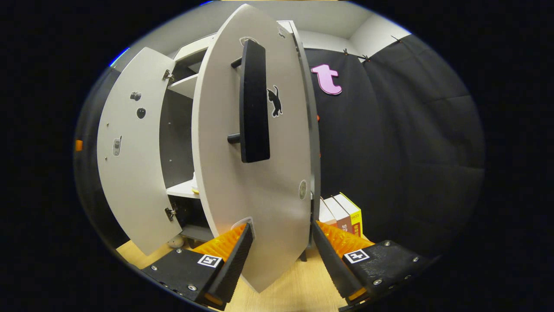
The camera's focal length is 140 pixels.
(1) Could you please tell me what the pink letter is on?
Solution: The black curtain
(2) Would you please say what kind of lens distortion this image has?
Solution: Strong fisheye distortion
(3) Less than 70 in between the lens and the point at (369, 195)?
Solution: yes
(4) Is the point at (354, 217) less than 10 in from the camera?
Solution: no
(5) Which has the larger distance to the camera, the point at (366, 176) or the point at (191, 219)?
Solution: That's the point at (366, 176).
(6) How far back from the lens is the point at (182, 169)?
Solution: Maybe 19.6 in.
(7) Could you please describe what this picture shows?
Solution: A wide-angle view from a gripper with orange fingers facing a pale cabinet with open doors, beside a black curtain with a pink letter "t" on it.
